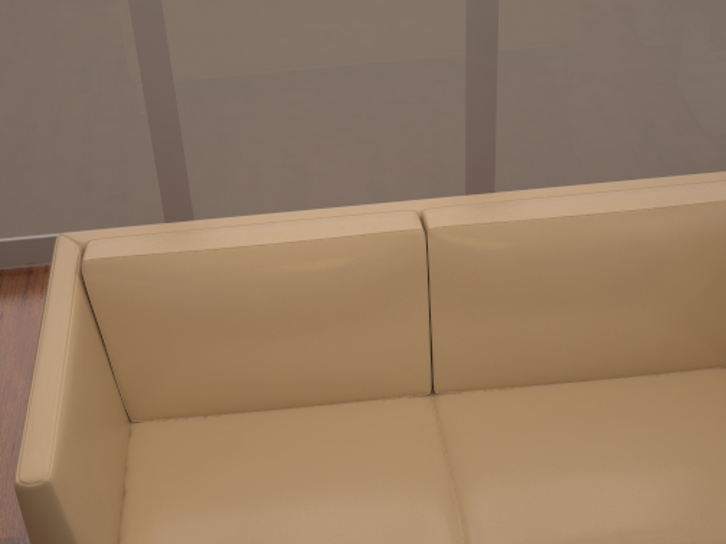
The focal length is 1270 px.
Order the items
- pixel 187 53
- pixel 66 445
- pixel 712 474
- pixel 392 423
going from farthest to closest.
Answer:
pixel 187 53 → pixel 392 423 → pixel 712 474 → pixel 66 445

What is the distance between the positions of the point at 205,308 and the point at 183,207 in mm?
1355

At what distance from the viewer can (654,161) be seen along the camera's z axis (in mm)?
4329

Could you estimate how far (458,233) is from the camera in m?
2.95

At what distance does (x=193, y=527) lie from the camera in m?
2.78

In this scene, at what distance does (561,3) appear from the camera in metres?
3.95

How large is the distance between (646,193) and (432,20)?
3.84 ft

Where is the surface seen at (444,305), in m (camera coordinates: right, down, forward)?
(0.19, 0.08, 3.02)

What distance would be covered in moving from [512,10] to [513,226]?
1223 millimetres

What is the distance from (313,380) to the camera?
306 centimetres

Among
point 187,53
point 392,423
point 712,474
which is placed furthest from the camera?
point 187,53

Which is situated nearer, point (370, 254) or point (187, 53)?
point (370, 254)

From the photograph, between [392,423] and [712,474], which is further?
[392,423]

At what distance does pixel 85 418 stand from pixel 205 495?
35cm

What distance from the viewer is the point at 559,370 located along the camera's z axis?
3109 millimetres

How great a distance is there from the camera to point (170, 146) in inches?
161

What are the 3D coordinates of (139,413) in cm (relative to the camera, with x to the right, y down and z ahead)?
(-55, 35, 309)

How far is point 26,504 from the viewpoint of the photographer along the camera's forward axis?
7.95 feet

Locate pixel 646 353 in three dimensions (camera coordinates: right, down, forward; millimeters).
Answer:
(681, 197, 3106)

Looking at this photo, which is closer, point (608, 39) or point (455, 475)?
point (455, 475)

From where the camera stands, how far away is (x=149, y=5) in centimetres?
381

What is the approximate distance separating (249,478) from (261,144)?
1.53 m

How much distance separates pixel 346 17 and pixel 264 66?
30 centimetres
